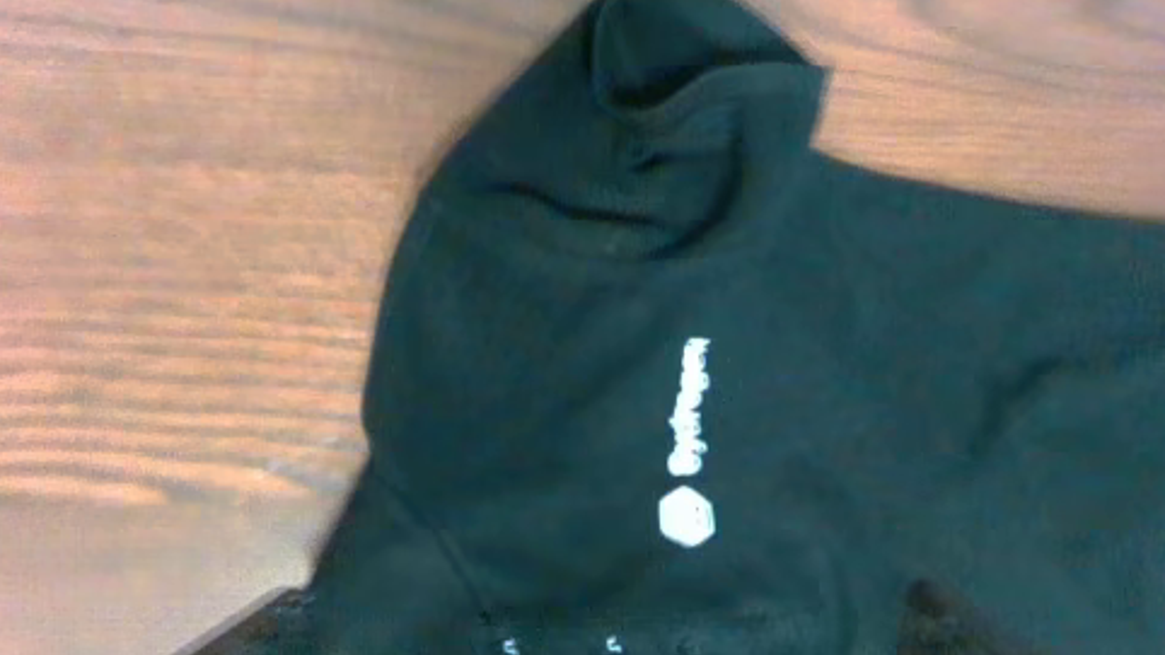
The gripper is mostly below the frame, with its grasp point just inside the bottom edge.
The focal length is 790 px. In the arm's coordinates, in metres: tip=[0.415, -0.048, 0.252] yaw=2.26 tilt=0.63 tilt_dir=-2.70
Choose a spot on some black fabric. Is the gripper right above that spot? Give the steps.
Black fabric: pixel (1030, 404)
Where the gripper would land: (490, 510)
Gap right in the image ≈ 0.266 m
Gap up in the image ≈ 0.051 m
Image right, in the arm's axes = (cos(yaw), sin(yaw)) = (cos(2.26), sin(2.26)) = (-0.636, 0.772)
Image up, in the arm's axes = (-sin(yaw), cos(yaw)) = (-0.772, -0.636)
Move = gap right × image right + gap up × image up = 0.266 × (-0.636, 0.772) + 0.051 × (-0.772, -0.636) = (-0.209, 0.173) m
New position = tip + move = (0.415, -0.048) + (-0.209, 0.173) = (0.206, 0.125) m
Length of the move = √((-0.209)² + 0.173²) = 0.271 m
Lined up (within 0.02 m)? 0.271 ≥ 0.02, so no
